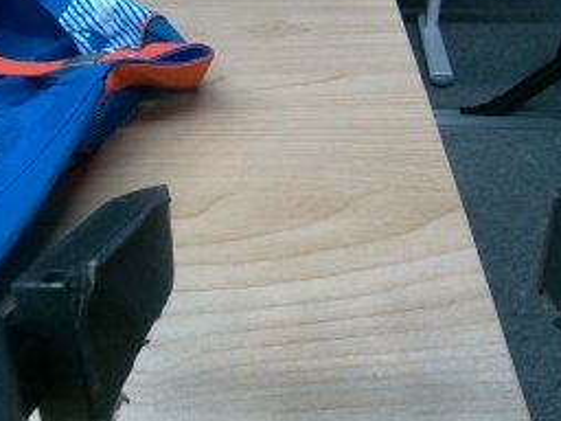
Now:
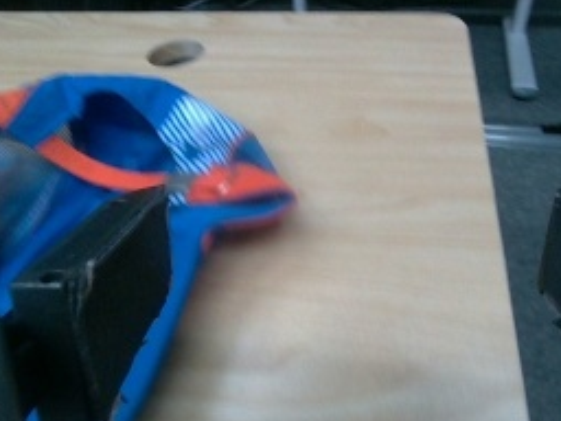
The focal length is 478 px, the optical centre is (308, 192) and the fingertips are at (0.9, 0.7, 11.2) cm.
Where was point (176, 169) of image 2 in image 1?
[78, 56]
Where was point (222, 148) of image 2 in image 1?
[132, 32]
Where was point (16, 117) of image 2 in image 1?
out of view
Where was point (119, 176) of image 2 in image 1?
[12, 65]
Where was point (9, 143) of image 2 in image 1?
out of view
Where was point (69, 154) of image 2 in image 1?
out of view
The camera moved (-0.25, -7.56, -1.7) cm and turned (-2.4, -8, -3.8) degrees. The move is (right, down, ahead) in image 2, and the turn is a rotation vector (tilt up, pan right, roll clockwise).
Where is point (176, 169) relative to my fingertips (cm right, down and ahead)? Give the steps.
Same point in image 1: (78, 56)
Lens distortion: small
Corrected for the turn = (78, 56) rotated by (2.4, 8, 3.8) degrees = (163, 30)
Parallax in y = 30 - 169 = -139 px
Pixels from centre = 30 - 192 = -162 px
Depth = (focal length * move down - pixels from centre * move ahead) / parallax = (478 * (-7.56) - (-162) * (-1.7)) / (-139) = (-3613.68 - 275.4) / (-139) = -3889.08 / (-139) = 28.0 cm
Right of the camera = (x - centre x) * depth / focal length = (176 - 308) * 28.0 / 478 = -7.7 cm
Down from the camera = (y - centre y) * depth / focal length = (169 - 192) * 28.0 / 478 = -1.3 cm
Offset = (right, down, depth) - fingertips = (-7.7, -1.3, 28.0) - (0.9, 0.7, 11.2) = (-8.6, -2.0, 16.8) cm
If I closed now, would that point be between the fingertips? no
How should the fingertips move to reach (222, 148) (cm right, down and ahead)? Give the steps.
Same point in image 1: (132, 32)
Lens distortion: small
Corrected for the turn = (132, 32) rotated by (2.4, 8, 3.8) degrees = (214, 7)
Parallax in y = 7 - 148 = -141 px
Pixels from centre = 7 - 192 = -185 px
Depth = (focal length * move down - pixels from centre * move ahead) / parallax = (478 * (-7.56) - (-185) * (-1.7)) / (-141) = (-3613.68 - 314.5) / (-141) = -3928.18 / (-141) = 27.9 cm
Right of the camera = (x - centre x) * depth / focal length = (222 - 308) * 27.9 / 478 = -5.0 cm
Down from the camera = (y - centre y) * depth / focal length = (148 - 192) * 27.9 / 478 = -2.6 cm
Offset = (right, down, depth) - fingertips = (-5.0, -2.6, 27.9) - (0.9, 0.7, 11.2) = (-5.9, -3.3, 16.7) cm
If I closed now, would that point be between the fingertips? no
